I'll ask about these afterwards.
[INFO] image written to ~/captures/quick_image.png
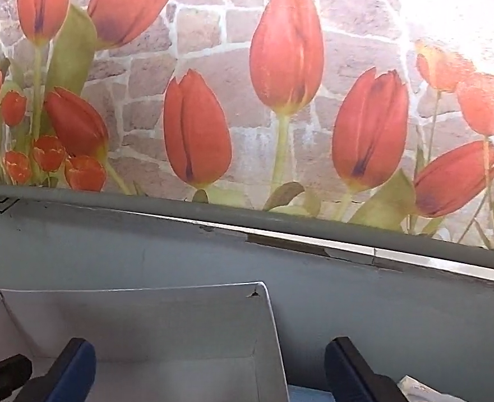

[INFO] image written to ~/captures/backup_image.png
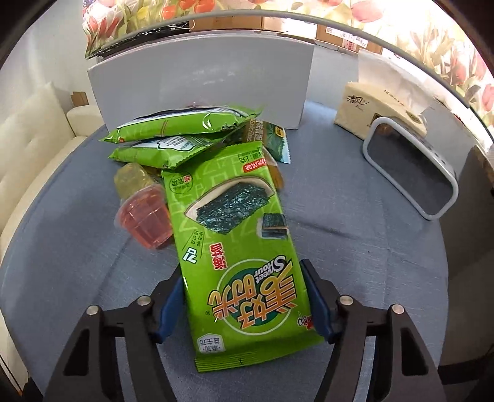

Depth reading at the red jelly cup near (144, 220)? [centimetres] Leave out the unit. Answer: 11.7
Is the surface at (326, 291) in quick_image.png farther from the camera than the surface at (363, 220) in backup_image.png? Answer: yes
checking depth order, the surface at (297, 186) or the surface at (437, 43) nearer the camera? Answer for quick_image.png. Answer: surface at (437, 43)
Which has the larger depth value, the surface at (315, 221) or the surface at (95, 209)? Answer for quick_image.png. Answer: surface at (95, 209)
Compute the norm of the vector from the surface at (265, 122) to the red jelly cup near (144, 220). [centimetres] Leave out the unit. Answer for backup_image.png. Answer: 17.0
